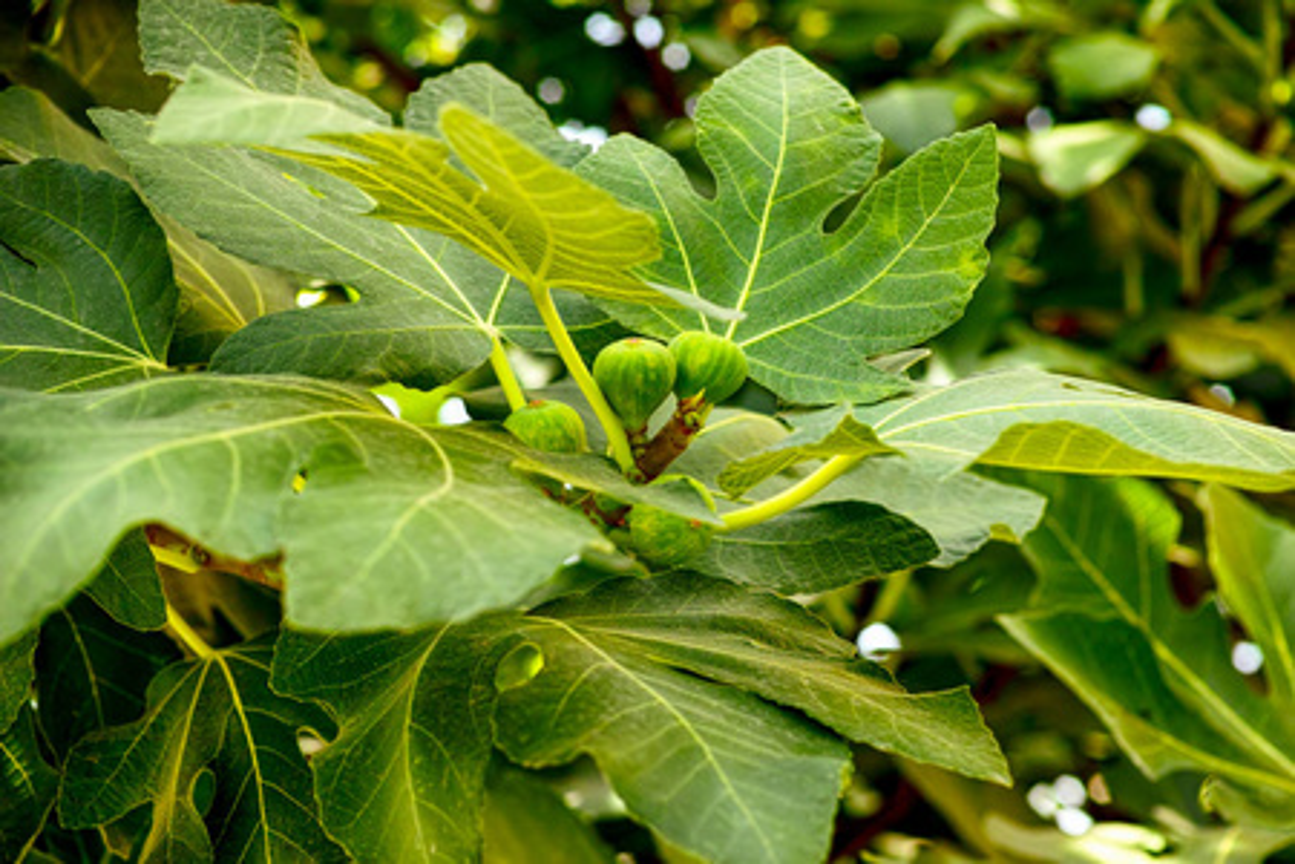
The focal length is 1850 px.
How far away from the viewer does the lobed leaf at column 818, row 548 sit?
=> 67.1 cm.
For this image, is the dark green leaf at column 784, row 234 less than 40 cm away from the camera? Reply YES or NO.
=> NO
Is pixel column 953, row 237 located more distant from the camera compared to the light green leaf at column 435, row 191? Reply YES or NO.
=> YES
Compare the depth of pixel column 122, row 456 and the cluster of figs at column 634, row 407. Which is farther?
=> The cluster of figs at column 634, row 407 lies farther out.
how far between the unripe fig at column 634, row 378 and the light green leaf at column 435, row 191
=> I get 9.8 cm.
